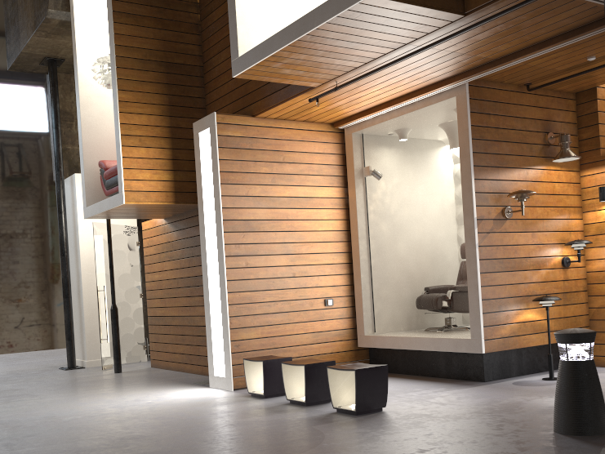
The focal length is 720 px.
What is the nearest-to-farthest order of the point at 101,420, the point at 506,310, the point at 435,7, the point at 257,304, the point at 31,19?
the point at 435,7
the point at 101,420
the point at 506,310
the point at 257,304
the point at 31,19

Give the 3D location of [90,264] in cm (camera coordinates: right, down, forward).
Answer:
(-352, 63, 1191)

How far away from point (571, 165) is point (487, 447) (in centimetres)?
457

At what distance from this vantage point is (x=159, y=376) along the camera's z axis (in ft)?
32.2

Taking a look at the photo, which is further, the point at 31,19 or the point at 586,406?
the point at 31,19

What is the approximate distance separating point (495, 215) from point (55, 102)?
7824mm

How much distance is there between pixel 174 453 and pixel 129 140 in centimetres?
483

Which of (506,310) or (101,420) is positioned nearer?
(101,420)

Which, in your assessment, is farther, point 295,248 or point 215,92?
point 215,92

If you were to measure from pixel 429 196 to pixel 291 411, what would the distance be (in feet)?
13.8

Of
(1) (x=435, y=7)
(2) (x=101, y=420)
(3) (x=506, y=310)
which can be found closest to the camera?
(1) (x=435, y=7)

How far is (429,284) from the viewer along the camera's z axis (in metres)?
9.36

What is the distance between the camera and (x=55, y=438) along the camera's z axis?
5689 mm

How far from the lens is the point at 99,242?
11285mm

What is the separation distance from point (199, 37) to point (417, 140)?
10.1 feet

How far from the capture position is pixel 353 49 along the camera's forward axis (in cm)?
626

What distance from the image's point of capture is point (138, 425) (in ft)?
19.8

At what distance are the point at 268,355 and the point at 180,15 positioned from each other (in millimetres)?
4507

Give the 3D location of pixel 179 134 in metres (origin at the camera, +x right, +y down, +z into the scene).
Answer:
(-1.54, -1.15, 9.12)

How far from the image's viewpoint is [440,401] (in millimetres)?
6355

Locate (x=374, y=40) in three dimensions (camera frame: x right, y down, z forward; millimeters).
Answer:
(584, -1512, 6068)

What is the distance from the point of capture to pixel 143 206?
9054 millimetres

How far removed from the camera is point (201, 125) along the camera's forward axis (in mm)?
8373
